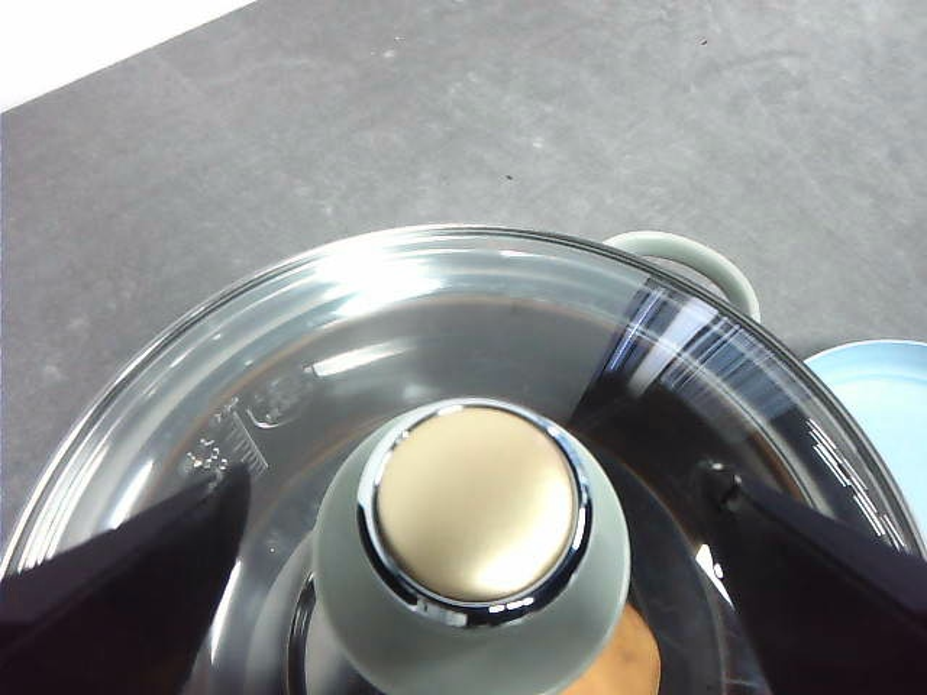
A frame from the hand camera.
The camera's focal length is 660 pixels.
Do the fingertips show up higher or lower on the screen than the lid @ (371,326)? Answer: lower
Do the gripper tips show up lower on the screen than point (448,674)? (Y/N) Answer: N
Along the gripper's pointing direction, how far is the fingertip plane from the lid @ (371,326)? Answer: 104 millimetres
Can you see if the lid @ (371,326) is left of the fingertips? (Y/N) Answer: Y
